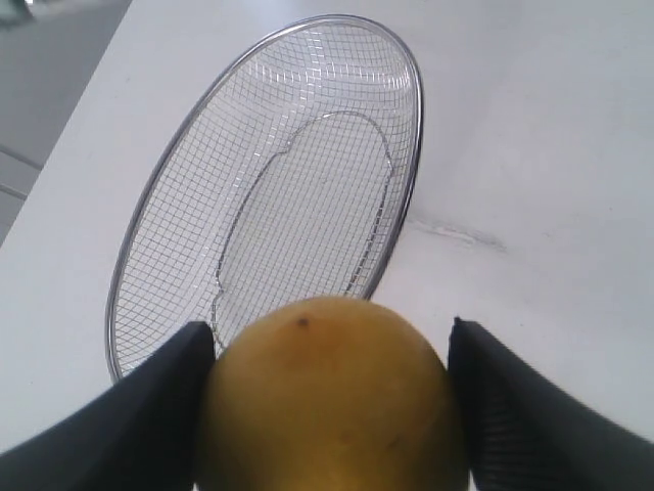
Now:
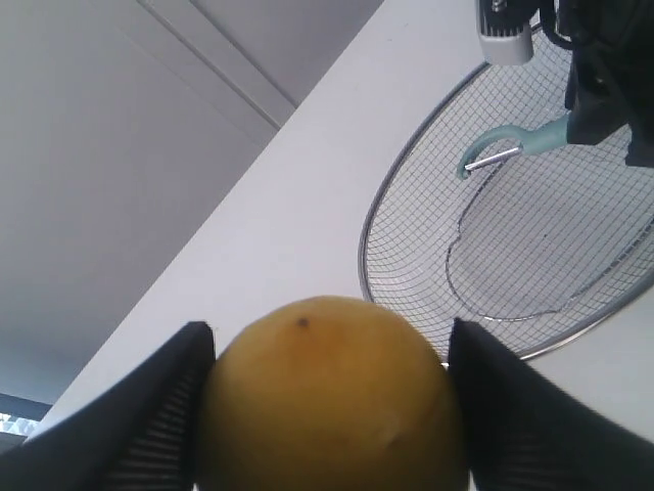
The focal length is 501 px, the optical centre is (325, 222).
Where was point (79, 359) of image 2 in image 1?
out of view
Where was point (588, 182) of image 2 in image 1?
[319, 205]
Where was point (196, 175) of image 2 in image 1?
out of view
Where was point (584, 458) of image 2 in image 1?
on the gripper
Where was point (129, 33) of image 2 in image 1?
out of view
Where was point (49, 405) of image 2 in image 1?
out of view
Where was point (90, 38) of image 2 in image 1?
out of view
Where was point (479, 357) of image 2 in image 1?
on the gripper
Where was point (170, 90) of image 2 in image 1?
out of view
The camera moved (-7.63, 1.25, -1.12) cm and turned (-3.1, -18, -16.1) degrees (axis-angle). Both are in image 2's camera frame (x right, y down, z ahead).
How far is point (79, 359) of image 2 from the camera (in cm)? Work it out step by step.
In image 1: out of view, so can't triangulate
Depth ≈ 112.4 cm
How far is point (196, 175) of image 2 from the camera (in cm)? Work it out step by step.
In image 1: out of view, so can't triangulate
Depth ≈ 105.8 cm
